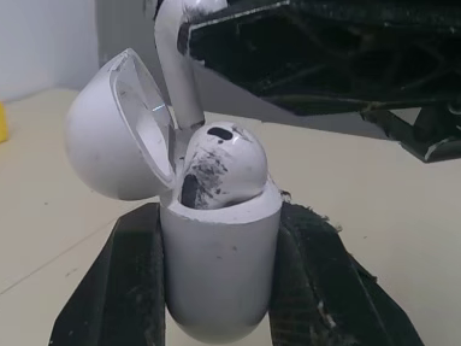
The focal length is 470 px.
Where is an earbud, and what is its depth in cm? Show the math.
Position in the image: (226, 163)
Endpoints: (223, 122), (223, 207)
Apparent size = 207 - 122 = 85 px
Real size ≈ 1.4 cm
Distance from the camera = focal length · real size / apparent size = 470 · 1.4 / 85 = 7.7 cm
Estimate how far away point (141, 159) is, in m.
0.07
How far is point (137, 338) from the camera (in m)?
0.06
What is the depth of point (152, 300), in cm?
6.5
